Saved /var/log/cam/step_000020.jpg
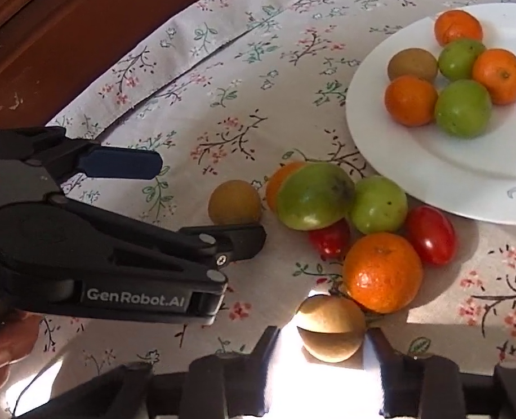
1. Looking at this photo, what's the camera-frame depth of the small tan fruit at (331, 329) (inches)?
5.5
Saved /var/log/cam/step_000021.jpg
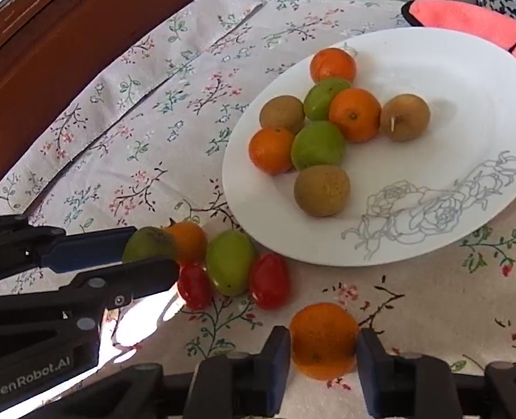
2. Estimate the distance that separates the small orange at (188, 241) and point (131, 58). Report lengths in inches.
11.1
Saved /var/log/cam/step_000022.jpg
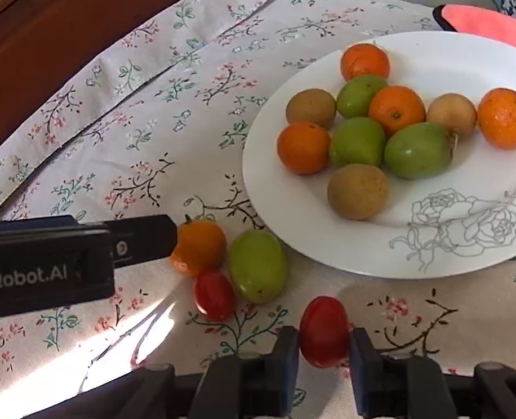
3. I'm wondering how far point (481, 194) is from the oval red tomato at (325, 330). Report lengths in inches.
4.6
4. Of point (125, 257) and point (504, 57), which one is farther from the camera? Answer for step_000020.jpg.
point (504, 57)
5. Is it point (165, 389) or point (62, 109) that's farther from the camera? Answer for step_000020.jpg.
point (62, 109)
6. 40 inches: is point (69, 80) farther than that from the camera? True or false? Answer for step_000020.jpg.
False
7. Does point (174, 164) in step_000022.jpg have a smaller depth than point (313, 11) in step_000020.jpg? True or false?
True
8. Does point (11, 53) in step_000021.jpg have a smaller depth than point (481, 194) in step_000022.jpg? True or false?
False
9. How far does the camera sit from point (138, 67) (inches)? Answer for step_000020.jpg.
14.4
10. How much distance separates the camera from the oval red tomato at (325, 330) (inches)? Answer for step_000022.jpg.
5.1
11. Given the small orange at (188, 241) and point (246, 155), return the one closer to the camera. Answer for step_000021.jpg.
small orange at (188, 241)
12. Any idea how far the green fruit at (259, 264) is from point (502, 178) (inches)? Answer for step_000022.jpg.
5.1
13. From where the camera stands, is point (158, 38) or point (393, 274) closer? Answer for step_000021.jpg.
point (393, 274)
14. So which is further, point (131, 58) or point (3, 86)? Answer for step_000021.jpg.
point (131, 58)
